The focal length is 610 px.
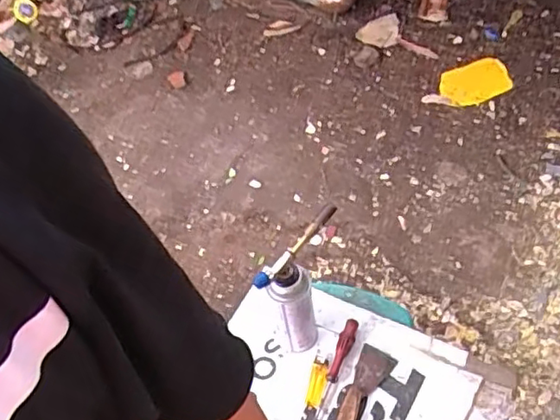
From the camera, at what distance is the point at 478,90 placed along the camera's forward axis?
168.3 centimetres

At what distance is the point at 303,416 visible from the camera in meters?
0.886

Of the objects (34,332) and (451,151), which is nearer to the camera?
(34,332)

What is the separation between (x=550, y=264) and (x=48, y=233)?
1.394 meters

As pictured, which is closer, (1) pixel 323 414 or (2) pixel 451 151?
(1) pixel 323 414

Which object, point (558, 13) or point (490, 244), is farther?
point (558, 13)

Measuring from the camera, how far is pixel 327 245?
153.3 cm

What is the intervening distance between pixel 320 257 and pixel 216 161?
39.9cm

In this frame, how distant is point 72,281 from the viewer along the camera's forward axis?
8.84 inches

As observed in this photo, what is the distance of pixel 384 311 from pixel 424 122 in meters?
0.856

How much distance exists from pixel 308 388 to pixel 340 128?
3.084 feet

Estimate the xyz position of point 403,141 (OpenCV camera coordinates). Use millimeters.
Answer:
(330, -182, 1644)

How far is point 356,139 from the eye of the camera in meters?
1.661

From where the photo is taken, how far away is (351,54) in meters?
1.822

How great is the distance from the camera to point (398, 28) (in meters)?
1.848

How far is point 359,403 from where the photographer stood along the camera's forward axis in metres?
0.881

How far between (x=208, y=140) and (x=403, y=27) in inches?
26.58

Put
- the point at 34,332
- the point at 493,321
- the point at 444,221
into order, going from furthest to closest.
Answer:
the point at 444,221, the point at 493,321, the point at 34,332

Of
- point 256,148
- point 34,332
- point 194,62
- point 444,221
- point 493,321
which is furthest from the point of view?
point 194,62

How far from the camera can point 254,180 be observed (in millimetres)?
1639

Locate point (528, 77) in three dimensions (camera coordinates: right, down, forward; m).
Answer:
(0.706, -0.375, 1.747)

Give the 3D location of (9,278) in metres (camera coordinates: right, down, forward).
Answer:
(-0.088, 0.023, 0.205)

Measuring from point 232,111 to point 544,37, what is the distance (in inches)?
36.12
